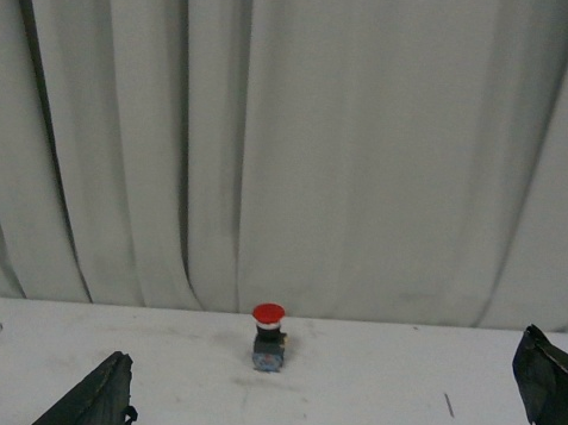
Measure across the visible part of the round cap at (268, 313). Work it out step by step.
Actual size: about 3.7 cm
Edges: (253, 313), (285, 313)
Size in the image = 285 - 253 = 32 px
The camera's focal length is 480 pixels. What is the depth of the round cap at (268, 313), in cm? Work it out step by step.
Distance from the camera = focal length * actual size / size in the image = 480 * 3.7 / 32 = 55.5 cm
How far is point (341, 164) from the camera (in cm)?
56.2
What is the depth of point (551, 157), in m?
0.520
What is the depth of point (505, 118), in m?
0.522
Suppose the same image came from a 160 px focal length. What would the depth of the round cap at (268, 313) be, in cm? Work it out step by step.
Distance from the camera = focal length * actual size / size in the image = 160 * 3.7 / 32 = 18.5 cm
